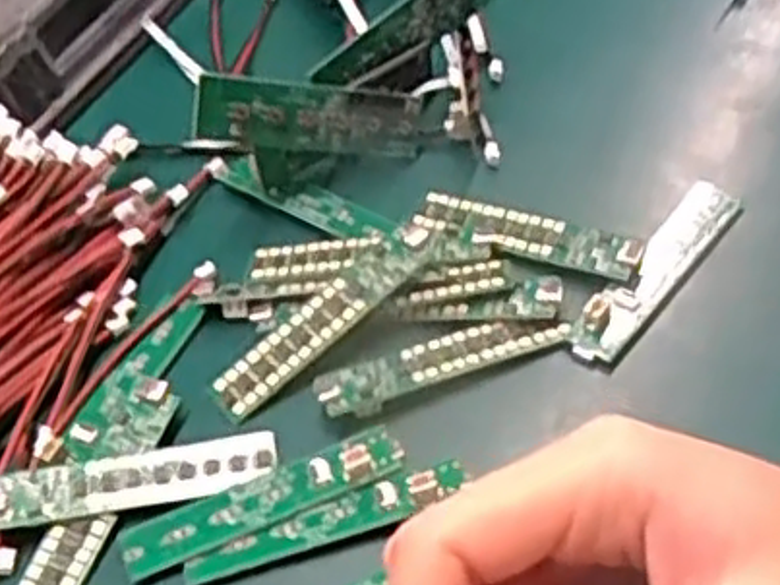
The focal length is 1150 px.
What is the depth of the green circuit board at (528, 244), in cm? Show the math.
Edge pixels: (418, 209), (640, 267)
Real size ~ 7.7 cm
Apparent size = sqrt((640 - 418)**2 + (267 - 209)**2) = 229 px
Depth = focal length * real size / apparent size = 1150 * 7.7 / 229 = 38.7 cm
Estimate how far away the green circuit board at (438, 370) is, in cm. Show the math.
Edge pixels: (322, 413), (569, 323)
Real size ~ 8.2 cm
Apparent size = sqrt((569 - 322)**2 + (413 - 323)**2) = 263 px
Depth = focal length * real size / apparent size = 1150 * 8.2 / 263 = 35.9 cm
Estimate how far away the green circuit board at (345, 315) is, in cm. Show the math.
Edge pixels: (219, 406), (434, 231)
Real size ~ 8.8 cm
Apparent size = sqrt((434 - 219)**2 + (406 - 231)**2) = 277 px
Depth = focal length * real size / apparent size = 1150 * 8.8 / 277 = 36.5 cm
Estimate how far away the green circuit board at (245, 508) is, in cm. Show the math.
Edge pixels: (123, 562), (399, 443)
Real size ~ 8.8 cm
Apparent size = sqrt((399 - 123)**2 + (562 - 443)**2) = 301 px
Depth = focal length * real size / apparent size = 1150 * 8.8 / 301 = 33.6 cm
